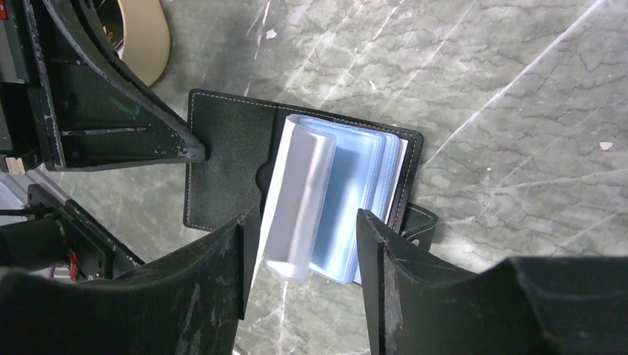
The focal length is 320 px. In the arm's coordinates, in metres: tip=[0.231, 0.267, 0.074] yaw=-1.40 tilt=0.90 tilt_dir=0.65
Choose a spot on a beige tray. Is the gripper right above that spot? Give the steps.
Beige tray: pixel (148, 44)
Going straight down, the gripper lands at: (350, 200)
Offset right in the image ≈ -0.172 m
Offset up in the image ≈ 0.112 m
Image right, in the arm's axes = (cos(yaw), sin(yaw)) = (cos(-1.40), sin(-1.40)) = (0.170, -0.985)
Image up, in the arm's axes = (-sin(yaw), cos(yaw)) = (0.985, 0.170)
Move = offset right × image right + offset up × image up = -0.172 × (0.170, -0.985) + 0.112 × (0.985, 0.170) = (0.081, 0.188) m
New position = tip + move = (0.231, 0.267) + (0.081, 0.188) = (0.312, 0.455) m
Length of the move = √(0.081² + 0.188²) = 0.205 m
Lined up (within 0.02 m)? 0.205 ≥ 0.02, so no
